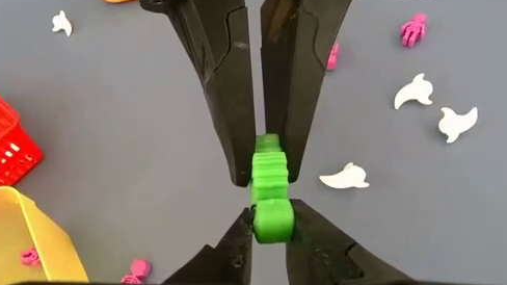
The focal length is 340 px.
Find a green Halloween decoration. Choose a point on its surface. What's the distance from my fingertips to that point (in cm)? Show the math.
Where the fingertips would meet: at (254, 218), depth ≈ 11.0 cm
Green Halloween decoration: at (269, 191), depth ≈ 9.9 cm
Forward = object depth − fingertip depth = 9.9 − 11.0 = -1.1 cm
Right of the fingertips ≈ 0.3 cm
Down from the fingertips ≈ -1.0 cm
Total distance = √(forward² + right² + down²) = √((-1.1)² + 0.3² + (-1.0)²) = 1.5 cm
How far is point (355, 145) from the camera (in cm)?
26.6
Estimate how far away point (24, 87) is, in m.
0.37
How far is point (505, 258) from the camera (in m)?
0.21
